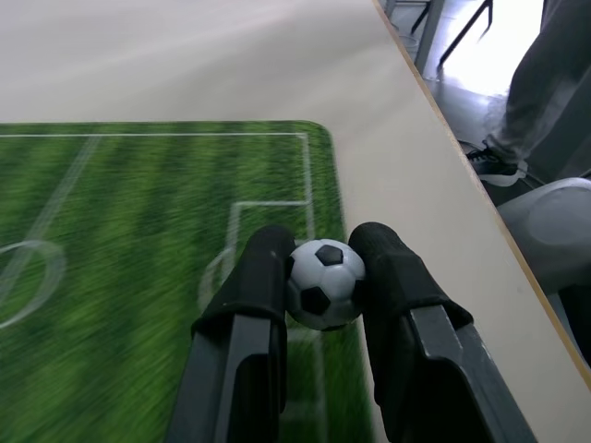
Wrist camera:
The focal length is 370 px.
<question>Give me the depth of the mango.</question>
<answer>Mango not visible.</answer>
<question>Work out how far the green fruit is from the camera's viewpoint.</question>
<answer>Not in this picture.</answer>
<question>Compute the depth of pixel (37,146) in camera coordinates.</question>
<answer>196 millimetres.</answer>
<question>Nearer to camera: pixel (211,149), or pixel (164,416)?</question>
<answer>Pixel (164,416).</answer>
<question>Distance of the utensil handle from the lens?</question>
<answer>Utensil handle not visible.</answer>
